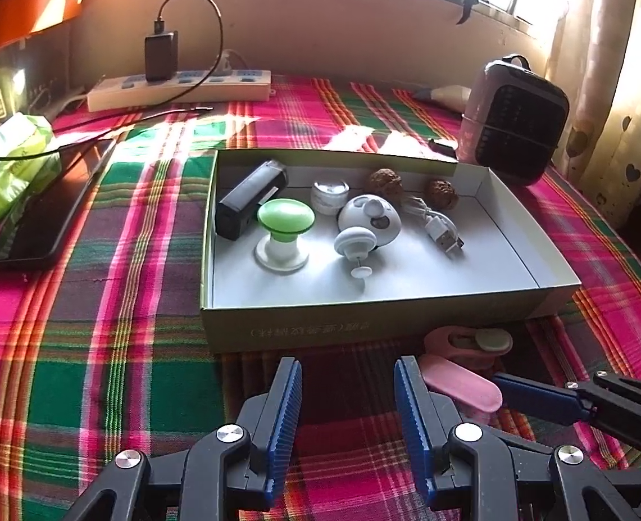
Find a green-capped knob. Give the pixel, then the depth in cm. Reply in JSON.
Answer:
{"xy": [286, 223], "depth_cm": 18.9}

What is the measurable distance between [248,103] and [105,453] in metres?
0.394

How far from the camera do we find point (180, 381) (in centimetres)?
15.0

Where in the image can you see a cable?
[440,229]

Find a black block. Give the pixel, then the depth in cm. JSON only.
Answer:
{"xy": [249, 198], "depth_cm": 20.9}

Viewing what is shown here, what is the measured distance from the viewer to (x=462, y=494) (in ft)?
0.195

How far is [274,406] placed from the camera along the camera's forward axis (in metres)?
0.089

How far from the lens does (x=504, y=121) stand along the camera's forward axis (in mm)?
296

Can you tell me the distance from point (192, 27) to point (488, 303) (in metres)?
0.573

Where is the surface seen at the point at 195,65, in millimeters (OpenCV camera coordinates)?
(-214, -326, 487)

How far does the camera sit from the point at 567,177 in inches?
18.07

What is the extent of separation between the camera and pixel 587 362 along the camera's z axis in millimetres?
187

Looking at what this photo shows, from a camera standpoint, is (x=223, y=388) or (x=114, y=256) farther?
(x=114, y=256)

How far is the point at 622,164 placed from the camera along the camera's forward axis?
0.622 metres

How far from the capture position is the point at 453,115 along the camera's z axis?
0.504m

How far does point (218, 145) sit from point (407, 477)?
303mm

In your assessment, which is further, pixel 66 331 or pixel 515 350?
pixel 515 350

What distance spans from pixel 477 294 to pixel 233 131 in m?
0.280

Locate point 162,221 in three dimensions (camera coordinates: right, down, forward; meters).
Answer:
(-0.112, -0.029, 0.226)

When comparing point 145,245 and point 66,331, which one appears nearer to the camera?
point 66,331
